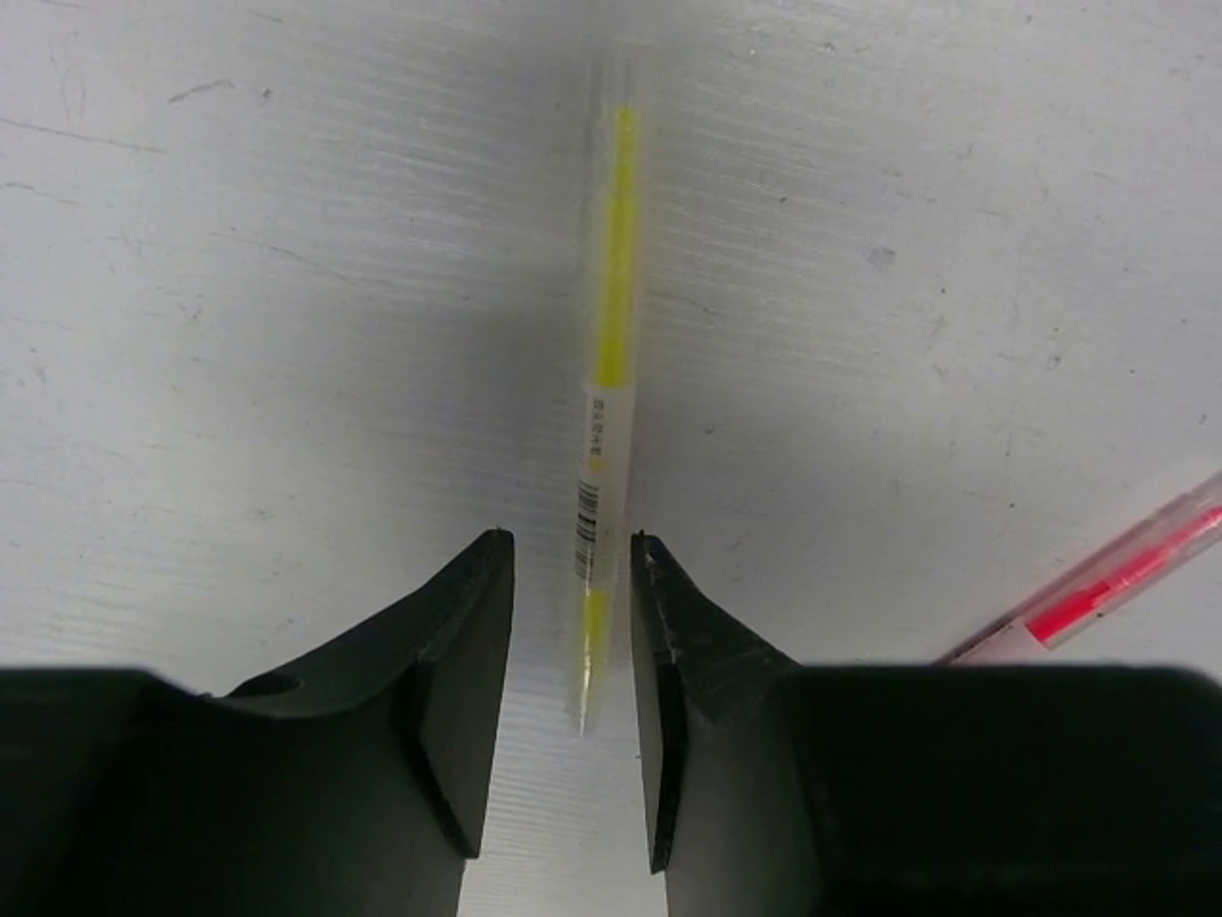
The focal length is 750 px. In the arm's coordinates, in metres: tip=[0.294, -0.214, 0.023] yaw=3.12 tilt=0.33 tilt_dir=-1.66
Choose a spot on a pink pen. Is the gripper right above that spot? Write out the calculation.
Pink pen: at (1186, 526)
Spot straight below the gripper: (570, 516)
Gap right in the picture ~ 0.130 m
Gap up in the picture ~ -0.001 m
Picture right, in the arm's axes = (cos(yaw), sin(yaw)) = (cos(3.12), sin(3.12)) = (-1.000, 0.022)
Picture up, in the arm's axes = (-sin(yaw), cos(yaw)) = (-0.022, -1.000)
Move = gap right * picture right + gap up * picture up = 0.130 * (-1.000, 0.022) + (-0.001) * (-0.022, -1.000) = (-0.130, 0.004) m
Goal = tip + move = (0.294, -0.214) + (-0.130, 0.004) = (0.164, -0.210) m
Distance to move = sqrt((-0.130)**2 + 0.004**2) = 0.130 m
Lined up (within 0.02 m)? 0.130 >= 0.02, so no
